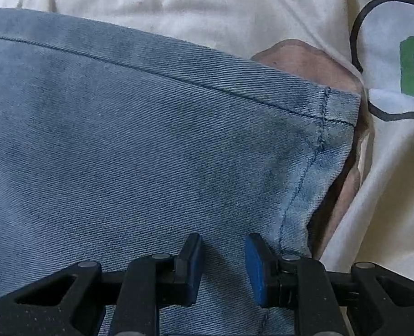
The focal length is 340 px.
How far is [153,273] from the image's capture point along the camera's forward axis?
0.086 meters

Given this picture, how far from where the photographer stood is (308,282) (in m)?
0.080

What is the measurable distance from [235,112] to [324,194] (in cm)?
5.5

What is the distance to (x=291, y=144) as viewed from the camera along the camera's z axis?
0.485ft

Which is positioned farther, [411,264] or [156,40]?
[156,40]

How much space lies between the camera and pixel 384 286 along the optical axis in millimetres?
76

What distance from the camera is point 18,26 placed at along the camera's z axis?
0.189 m

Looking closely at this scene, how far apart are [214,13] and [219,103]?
0.179 ft

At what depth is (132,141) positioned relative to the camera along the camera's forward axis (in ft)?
0.538

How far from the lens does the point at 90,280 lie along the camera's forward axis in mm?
80

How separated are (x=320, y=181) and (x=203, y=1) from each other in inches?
4.51

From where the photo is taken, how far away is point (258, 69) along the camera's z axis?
0.503ft

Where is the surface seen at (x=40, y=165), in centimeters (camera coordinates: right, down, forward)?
(-9.3, -0.1, 17.3)

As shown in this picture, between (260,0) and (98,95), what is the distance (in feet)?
0.325

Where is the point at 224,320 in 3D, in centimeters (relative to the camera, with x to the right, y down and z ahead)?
(0.7, 7.1, 14.5)

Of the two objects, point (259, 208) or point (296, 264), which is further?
point (259, 208)

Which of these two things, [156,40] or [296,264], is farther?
[156,40]
